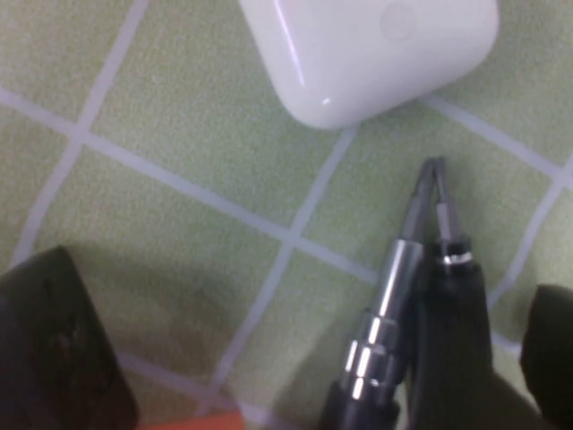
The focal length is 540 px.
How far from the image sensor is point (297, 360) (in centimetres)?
12.1

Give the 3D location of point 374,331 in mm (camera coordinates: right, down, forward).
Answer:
(19, 22, 107)

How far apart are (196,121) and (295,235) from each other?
32mm

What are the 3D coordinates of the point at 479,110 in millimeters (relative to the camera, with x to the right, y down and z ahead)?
(45, -25, 121)

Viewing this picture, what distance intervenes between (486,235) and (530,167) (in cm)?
1.8

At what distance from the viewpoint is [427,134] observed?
0.12 metres

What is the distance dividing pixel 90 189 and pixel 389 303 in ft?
0.21

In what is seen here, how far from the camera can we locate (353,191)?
11.8 cm

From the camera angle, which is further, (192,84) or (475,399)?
(192,84)

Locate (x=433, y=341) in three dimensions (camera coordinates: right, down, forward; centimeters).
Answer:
(2.6, 2.0, 9.0)

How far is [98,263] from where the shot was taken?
111 millimetres

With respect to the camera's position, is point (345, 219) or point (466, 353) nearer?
point (466, 353)

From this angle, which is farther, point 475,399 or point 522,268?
point 522,268

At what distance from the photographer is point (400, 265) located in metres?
0.11

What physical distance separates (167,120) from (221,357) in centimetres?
5.2

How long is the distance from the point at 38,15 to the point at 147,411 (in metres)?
0.08

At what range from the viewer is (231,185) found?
11.3 centimetres

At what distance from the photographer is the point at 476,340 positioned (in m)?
0.09

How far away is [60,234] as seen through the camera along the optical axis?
0.361 ft

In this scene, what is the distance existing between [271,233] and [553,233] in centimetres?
6.7

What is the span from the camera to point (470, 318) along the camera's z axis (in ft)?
0.32
